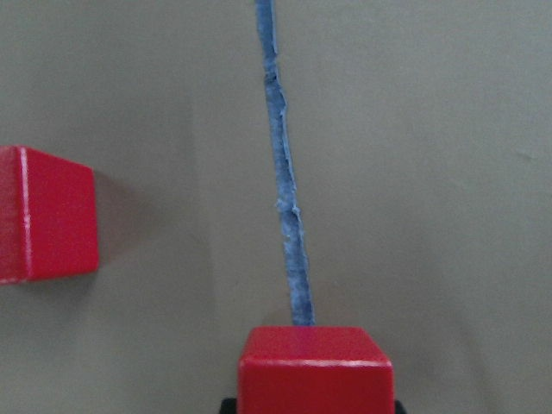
The distance between the camera and the surface at (142, 362) comes out to 7.2 inches.
The surface at (470, 302) and the surface at (142, 362) sit about 5.9 inches from each other.
Measured from the camera, the surface at (357, 305) is 7.0 inches away.
The distance from the surface at (357, 305) to the surface at (481, 120) is 4.0 inches.
The surface at (366, 20) appears at a camera distance of 7.4 inches.
Measured from the camera, the surface at (470, 302) is 6.9 inches away.
The 3D distance between the surface at (249, 379) and the surface at (137, 269) comes to 3.5 inches.
From the lens, the surface at (481, 120) is about 7.1 inches away.
